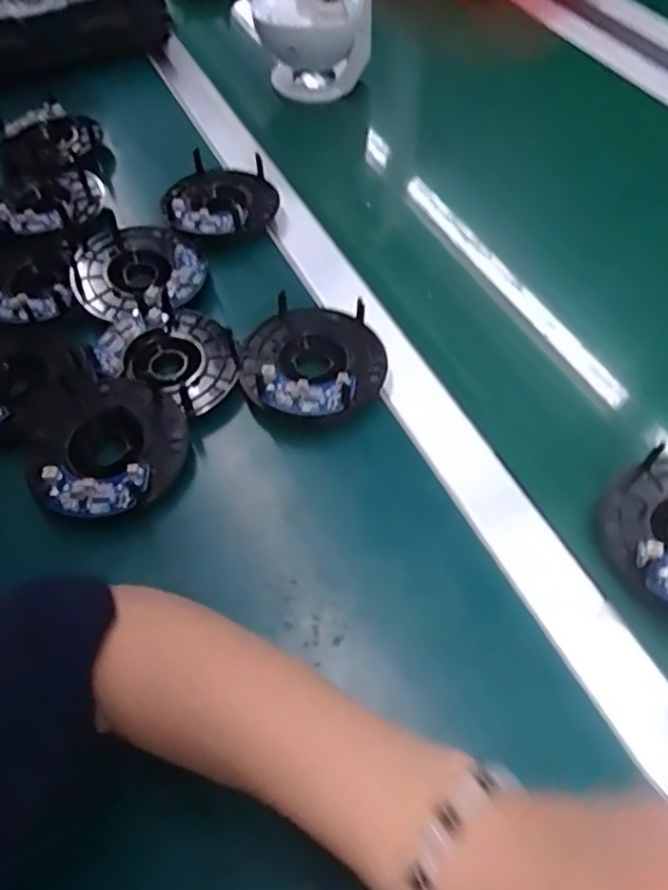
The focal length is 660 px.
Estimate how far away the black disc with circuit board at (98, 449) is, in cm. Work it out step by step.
Edge pixels: (30, 448), (189, 448)
Real span ~ 10.4 cm
Apparent span = 189 - 30 = 159 px
Distance = focal length * real span / apparent span = 660 * 10.4 / 159 = 43.2 cm
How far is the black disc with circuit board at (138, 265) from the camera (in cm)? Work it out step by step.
Edge pixels: (69, 271), (207, 271)
Real span ~ 11.0 cm
Apparent span = 207 - 69 = 138 px
Distance = focal length * real span / apparent span = 660 * 11.0 / 138 = 52.6 cm
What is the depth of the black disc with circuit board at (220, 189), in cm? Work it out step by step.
Edge pixels: (161, 200), (279, 200)
Real span ~ 10.4 cm
Apparent span = 279 - 161 = 118 px
Distance = focal length * real span / apparent span = 660 * 10.4 / 118 = 58.2 cm
